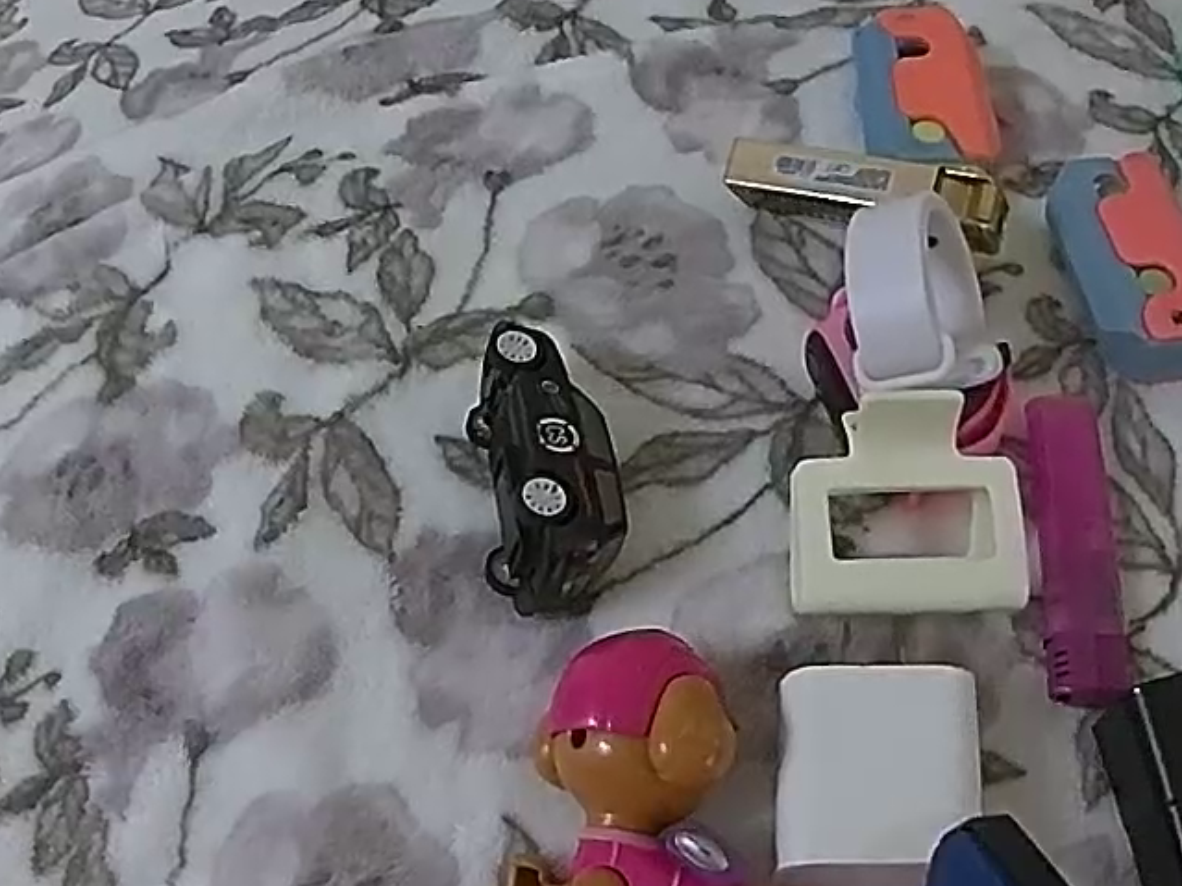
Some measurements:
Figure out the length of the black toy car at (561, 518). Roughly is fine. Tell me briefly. I'd say 71 mm.
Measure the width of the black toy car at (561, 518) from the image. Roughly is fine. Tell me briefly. Approximately 29 mm.
